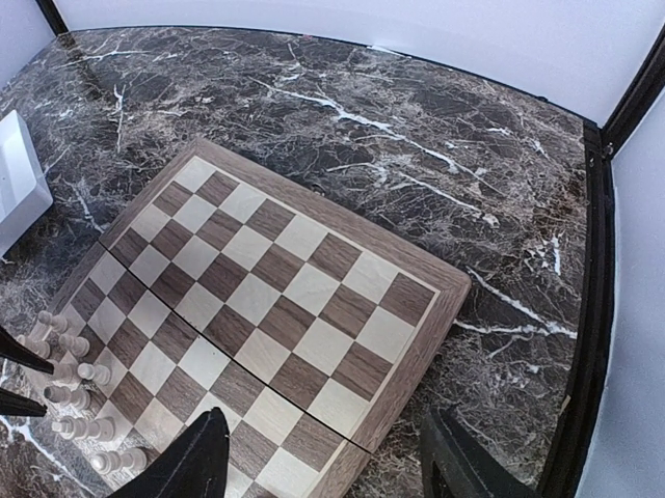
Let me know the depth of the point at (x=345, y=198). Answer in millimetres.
Roughly 316 millimetres.
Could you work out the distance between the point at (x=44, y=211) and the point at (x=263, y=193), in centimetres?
Straight line: 29.0 centimetres.
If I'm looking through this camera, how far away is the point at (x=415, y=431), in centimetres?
About 22.5 centimetres.
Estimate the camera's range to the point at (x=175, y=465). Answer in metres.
Maybe 0.064 metres.
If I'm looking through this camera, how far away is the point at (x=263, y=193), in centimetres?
29.3 centimetres from the camera.
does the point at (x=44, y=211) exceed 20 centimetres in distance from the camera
Yes.
